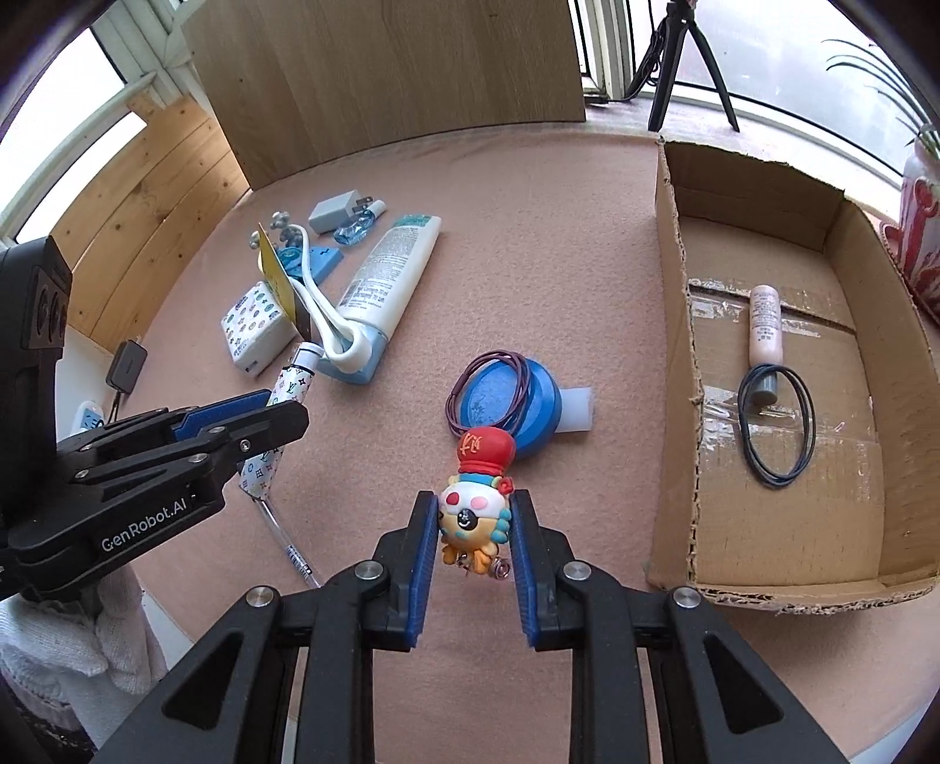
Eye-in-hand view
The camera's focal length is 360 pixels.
To reach the little figurine, the cardboard box at (739, 558) would have to move horizontally in the image, toward the left.
the little figurine is the destination; in depth from the camera, the blue cap at (487, 394) goes closer
To reach the blue cap at (487, 394), the cardboard box at (739, 558) would have to move horizontally in the image, toward the left.
